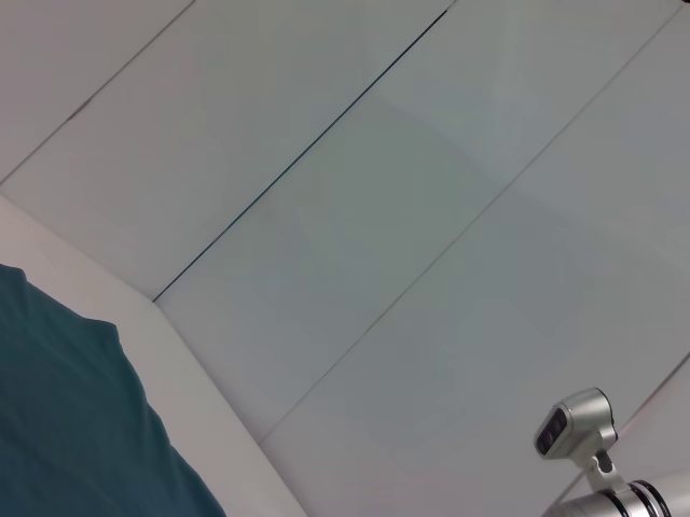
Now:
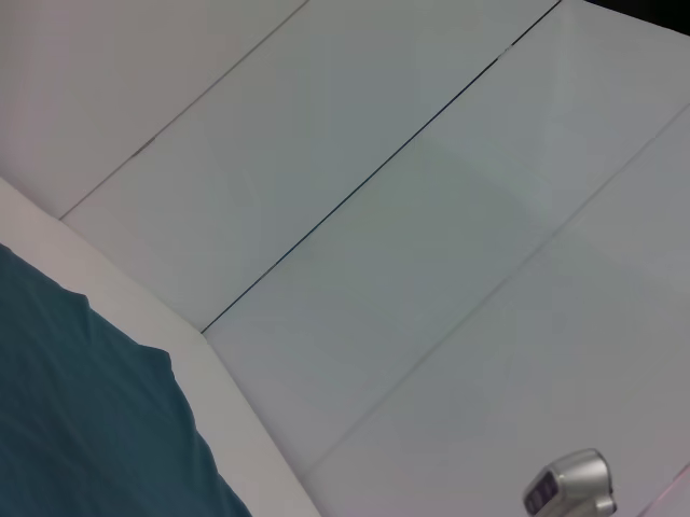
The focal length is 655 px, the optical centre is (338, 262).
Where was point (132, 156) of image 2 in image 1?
[67, 120]
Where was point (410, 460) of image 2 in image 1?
[367, 419]
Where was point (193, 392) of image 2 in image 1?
[144, 363]
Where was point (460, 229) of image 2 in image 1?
[413, 187]
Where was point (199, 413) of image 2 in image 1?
[151, 384]
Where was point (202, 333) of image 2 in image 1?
[154, 302]
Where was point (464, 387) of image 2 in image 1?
[419, 345]
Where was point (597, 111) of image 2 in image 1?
[546, 63]
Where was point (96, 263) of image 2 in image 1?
[35, 234]
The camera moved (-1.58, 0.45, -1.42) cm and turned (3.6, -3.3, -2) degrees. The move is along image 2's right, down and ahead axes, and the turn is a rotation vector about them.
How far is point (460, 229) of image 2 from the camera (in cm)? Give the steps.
Match in image 1: (413, 187)
Lens distortion: small
Without the rotation = (413, 187) rotated by (-3.6, 3.3, 2) degrees = (453, 231)
Disparity in x = 453 - 460 = -7 px, too small to triangulate
Depth by eye ~ 116.3 cm
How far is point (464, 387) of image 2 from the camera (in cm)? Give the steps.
Match in image 1: (419, 345)
Lens distortion: small
Without the rotation = (419, 345) rotated by (-3.6, 3.3, 2) degrees = (455, 392)
Disparity in x = 455 - 464 = -9 px, too small to triangulate
Depth by eye ~ 101.8 cm
